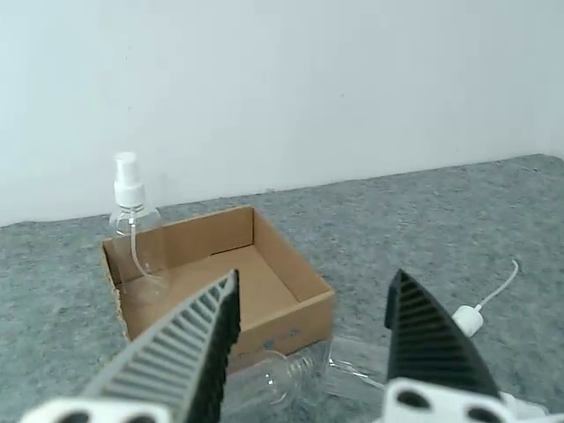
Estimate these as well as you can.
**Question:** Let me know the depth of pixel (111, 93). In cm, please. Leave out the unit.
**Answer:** 53.6

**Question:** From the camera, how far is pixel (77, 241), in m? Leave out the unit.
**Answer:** 0.552

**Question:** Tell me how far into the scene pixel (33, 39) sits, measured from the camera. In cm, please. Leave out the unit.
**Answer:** 46.6

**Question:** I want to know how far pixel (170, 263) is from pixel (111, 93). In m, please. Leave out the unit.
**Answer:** 0.242

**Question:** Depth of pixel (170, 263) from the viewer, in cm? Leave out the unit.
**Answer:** 50.8

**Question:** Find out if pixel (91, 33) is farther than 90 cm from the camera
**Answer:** No

